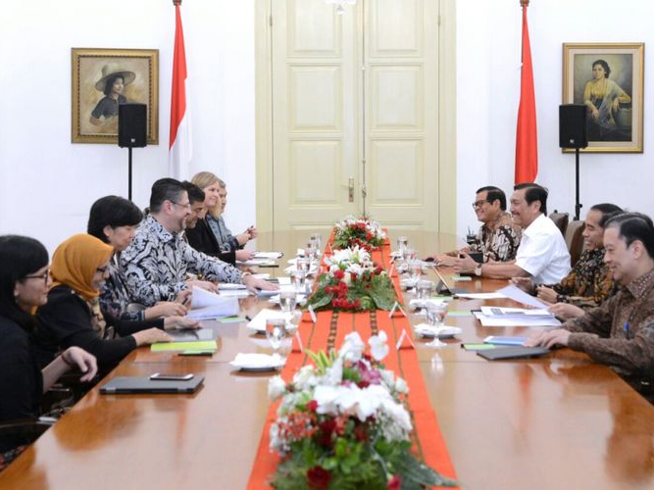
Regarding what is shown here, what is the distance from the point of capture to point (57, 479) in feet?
8.12

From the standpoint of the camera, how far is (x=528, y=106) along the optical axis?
1155cm

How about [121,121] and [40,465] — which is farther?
[121,121]

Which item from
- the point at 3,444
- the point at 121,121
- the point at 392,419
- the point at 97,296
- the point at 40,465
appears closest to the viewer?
the point at 392,419

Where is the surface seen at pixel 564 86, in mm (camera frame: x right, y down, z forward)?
(2575, -1718, 11727)

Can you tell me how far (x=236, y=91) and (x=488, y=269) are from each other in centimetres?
588

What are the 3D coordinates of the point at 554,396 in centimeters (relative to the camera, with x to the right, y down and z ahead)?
(69, 46, 327)

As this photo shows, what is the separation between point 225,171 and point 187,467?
952 cm

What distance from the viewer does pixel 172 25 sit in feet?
38.4

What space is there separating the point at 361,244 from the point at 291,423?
553cm

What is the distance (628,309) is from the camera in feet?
13.5

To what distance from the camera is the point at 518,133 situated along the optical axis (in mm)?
11600

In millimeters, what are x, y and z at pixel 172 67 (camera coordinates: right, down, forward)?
(-1683, -1934, 11729)

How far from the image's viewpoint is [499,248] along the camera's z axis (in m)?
7.52

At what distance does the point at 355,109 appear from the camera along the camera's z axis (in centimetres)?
1209

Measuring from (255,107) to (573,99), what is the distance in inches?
137

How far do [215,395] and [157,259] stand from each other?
248 cm

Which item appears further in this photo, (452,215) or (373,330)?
(452,215)

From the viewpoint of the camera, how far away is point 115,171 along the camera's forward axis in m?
11.7

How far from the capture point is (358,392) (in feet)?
6.88

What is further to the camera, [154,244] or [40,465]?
[154,244]

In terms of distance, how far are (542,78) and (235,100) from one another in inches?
133

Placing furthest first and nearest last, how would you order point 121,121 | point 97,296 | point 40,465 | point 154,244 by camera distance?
1. point 121,121
2. point 154,244
3. point 97,296
4. point 40,465
